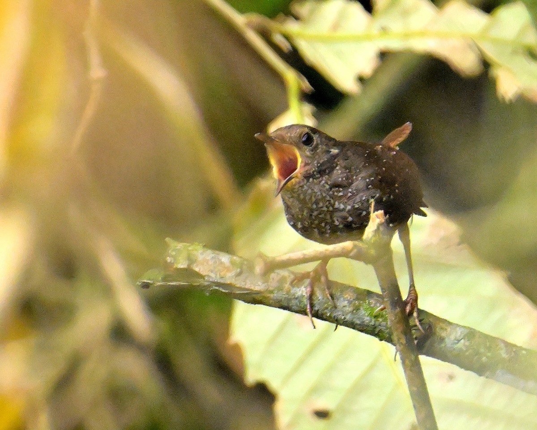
distance from the small brown bird at <344, 188> to the spot at <325, 294> is roughly 48 mm
The depth of the small brown bird at <344, 188> is 313 mm.
The actual distance between the spot at <386, 199> and the spot at <530, 369> is close to 92 mm.
The distance between the lens and the spot at <386, 199> is 316 mm.
